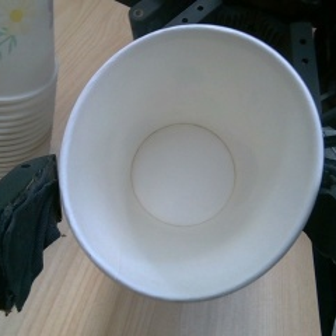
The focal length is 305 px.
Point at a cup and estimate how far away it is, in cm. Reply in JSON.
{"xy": [182, 174], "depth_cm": 12.8}
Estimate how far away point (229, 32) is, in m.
0.088
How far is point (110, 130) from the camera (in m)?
0.108
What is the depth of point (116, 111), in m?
0.106
